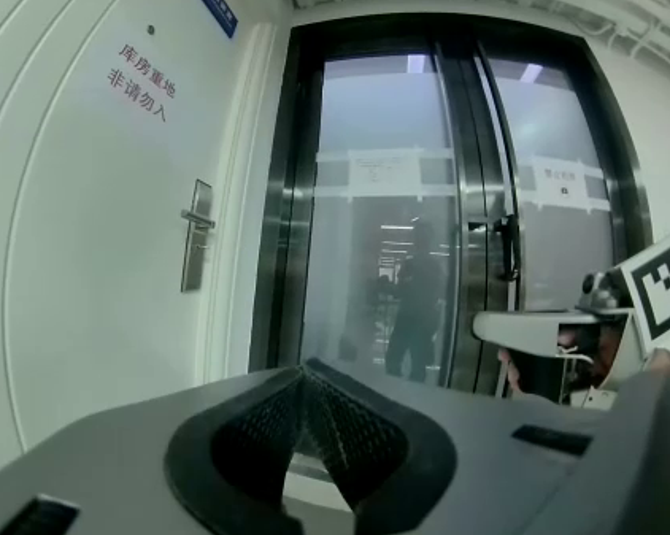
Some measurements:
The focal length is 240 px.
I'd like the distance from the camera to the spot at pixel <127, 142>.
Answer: ~13.9 in
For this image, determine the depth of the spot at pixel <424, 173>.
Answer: ~39.6 in
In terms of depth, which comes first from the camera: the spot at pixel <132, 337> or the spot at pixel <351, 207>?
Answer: The spot at pixel <132, 337>
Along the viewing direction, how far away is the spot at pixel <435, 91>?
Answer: ~39.6 in
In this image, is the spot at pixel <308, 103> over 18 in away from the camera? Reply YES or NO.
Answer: YES
